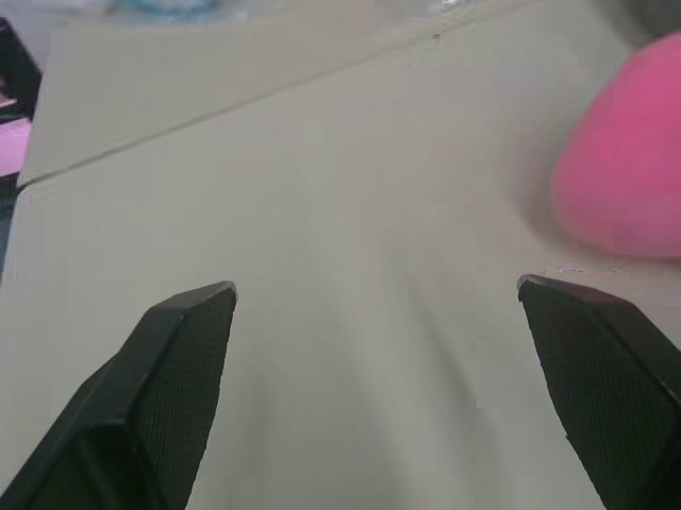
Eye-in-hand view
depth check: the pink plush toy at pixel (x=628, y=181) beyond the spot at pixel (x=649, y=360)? yes
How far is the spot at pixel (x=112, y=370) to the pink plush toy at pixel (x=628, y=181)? approximately 184 millimeters
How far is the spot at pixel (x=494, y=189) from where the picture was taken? approximately 223 millimeters
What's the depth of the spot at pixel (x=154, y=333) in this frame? approximately 67 millimeters
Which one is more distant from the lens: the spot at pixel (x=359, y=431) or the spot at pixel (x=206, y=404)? the spot at pixel (x=359, y=431)
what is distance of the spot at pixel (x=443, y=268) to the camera approximately 199 millimeters
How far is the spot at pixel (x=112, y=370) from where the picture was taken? approximately 60 millimeters
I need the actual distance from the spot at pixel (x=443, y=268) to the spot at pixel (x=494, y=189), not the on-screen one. approximately 58 millimeters
